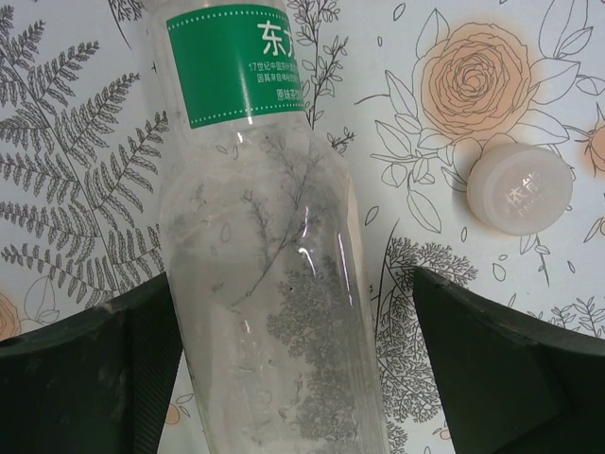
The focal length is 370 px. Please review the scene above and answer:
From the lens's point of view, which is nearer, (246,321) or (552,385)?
(552,385)

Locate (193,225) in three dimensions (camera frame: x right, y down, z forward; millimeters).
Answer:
(-26, -1, 92)

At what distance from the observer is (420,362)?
163 mm

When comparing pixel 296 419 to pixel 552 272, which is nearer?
pixel 296 419

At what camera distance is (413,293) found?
5.51 inches

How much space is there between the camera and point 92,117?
143 mm

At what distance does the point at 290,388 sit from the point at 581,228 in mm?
128

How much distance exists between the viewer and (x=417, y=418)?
0.563 feet

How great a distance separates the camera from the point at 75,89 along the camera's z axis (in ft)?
0.46

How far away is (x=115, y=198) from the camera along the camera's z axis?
152 millimetres

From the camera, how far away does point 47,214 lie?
15.6 centimetres

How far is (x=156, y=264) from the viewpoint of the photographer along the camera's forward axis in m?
0.16

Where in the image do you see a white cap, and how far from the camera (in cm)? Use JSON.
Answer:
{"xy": [519, 187], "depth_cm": 12.6}

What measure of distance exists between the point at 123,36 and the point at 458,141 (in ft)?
0.42

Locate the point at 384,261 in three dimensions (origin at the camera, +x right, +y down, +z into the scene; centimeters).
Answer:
(3.5, 1.4, 15.1)

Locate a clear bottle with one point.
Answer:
[275, 285]

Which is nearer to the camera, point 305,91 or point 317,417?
point 317,417

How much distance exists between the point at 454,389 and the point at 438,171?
0.250 feet

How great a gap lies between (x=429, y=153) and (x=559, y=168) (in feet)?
0.14
